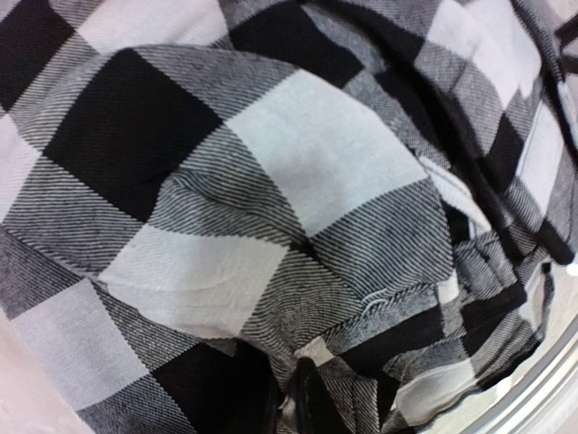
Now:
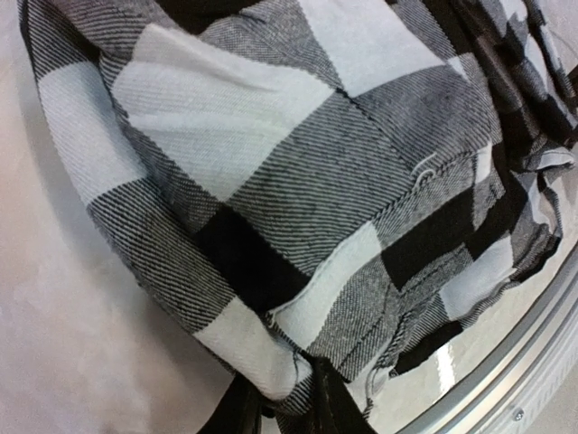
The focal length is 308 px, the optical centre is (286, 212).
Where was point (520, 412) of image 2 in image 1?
out of view
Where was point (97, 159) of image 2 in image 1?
[75, 388]
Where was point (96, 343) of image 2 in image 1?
out of view
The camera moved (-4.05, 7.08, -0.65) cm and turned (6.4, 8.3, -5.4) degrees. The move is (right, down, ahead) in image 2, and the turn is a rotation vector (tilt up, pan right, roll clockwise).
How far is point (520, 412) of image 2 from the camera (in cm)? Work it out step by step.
In image 1: out of view, so can't triangulate
Depth by eye ≈ 15.7 cm
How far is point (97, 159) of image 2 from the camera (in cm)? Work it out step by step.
In image 1: (75, 388)
Lens distortion: too large to triangulate
Depth by eye ≈ 6.2 cm
